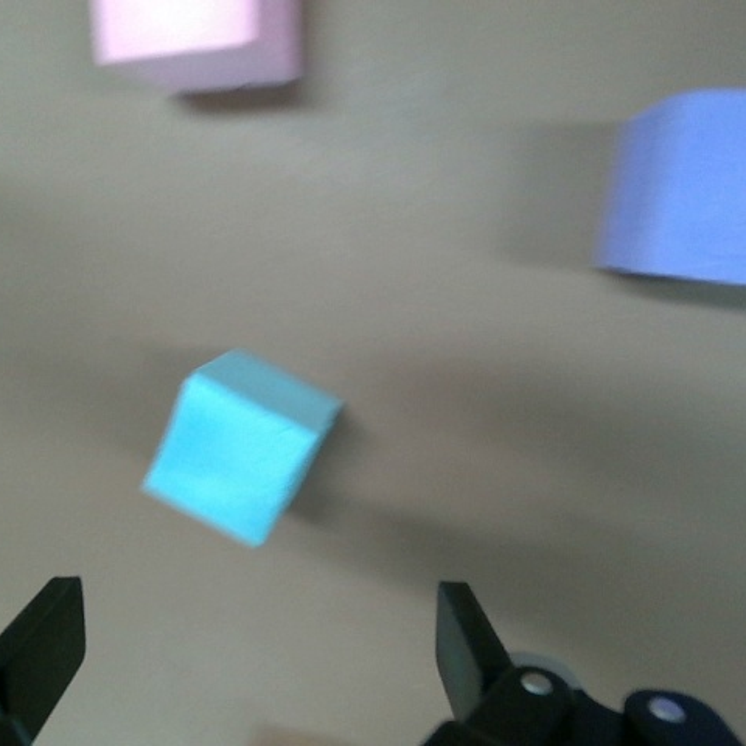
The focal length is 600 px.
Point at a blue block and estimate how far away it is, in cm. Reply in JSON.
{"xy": [247, 428], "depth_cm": 25.8}
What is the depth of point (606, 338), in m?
0.269
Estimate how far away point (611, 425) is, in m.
0.277
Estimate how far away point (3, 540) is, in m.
0.386
